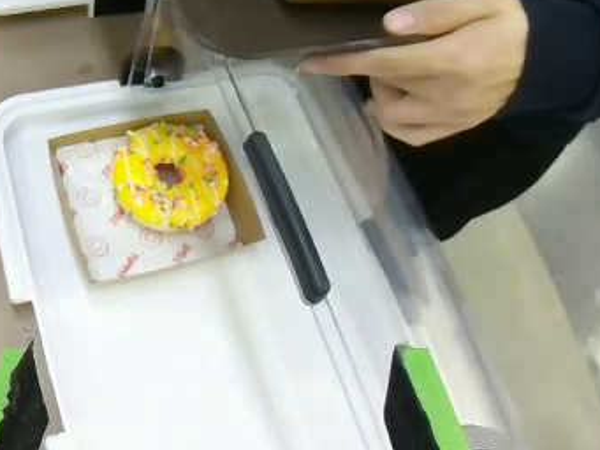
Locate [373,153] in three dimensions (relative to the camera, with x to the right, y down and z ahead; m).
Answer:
(0.068, -0.064, 0.578)

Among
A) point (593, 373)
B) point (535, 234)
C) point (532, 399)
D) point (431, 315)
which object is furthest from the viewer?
point (535, 234)

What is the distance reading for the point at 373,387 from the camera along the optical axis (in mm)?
498

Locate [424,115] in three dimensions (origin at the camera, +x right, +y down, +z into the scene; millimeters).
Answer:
(72, -61, 353)

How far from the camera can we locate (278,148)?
0.570 meters

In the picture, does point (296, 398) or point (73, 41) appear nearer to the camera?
point (296, 398)

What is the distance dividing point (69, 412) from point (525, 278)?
5.209ft

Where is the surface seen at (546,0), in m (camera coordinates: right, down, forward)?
(0.150, -0.129, 0.343)

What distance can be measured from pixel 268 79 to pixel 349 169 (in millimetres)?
119

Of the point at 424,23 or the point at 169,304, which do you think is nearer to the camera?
the point at 424,23

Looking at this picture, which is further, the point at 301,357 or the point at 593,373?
the point at 593,373

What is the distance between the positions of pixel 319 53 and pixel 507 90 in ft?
0.360

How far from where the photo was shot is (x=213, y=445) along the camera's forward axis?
1.433 ft

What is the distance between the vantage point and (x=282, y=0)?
36.4 cm

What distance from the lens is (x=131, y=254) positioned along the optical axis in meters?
0.478

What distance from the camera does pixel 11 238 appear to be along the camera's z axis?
0.432 meters

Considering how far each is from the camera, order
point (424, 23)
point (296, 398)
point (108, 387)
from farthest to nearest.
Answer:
point (296, 398)
point (108, 387)
point (424, 23)

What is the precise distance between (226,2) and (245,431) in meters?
0.297

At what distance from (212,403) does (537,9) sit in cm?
34.2

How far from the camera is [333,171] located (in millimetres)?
577

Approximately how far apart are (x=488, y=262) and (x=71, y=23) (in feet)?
4.697

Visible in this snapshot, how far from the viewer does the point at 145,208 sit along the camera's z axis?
18.76 inches

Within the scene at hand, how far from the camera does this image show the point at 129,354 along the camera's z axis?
1.463 ft
